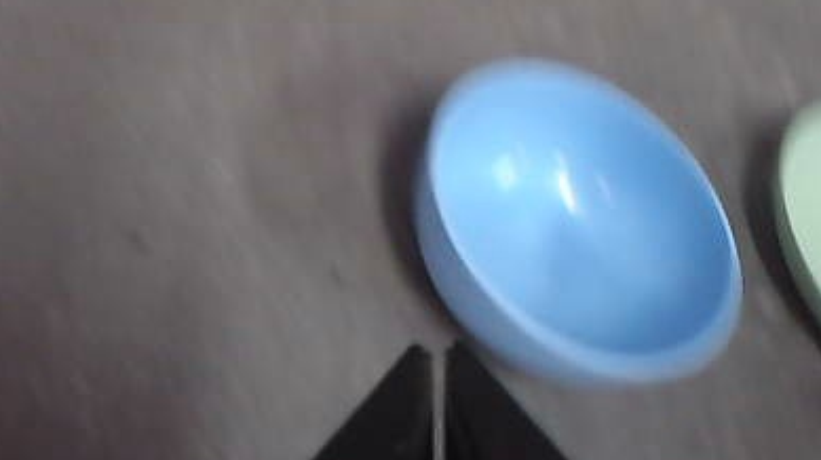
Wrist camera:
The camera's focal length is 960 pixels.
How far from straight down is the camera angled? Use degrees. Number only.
39

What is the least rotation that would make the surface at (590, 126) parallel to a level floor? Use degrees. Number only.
63

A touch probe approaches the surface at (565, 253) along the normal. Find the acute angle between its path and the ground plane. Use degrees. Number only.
83

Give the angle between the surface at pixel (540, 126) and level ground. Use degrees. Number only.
59

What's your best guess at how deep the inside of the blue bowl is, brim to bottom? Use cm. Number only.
4.7

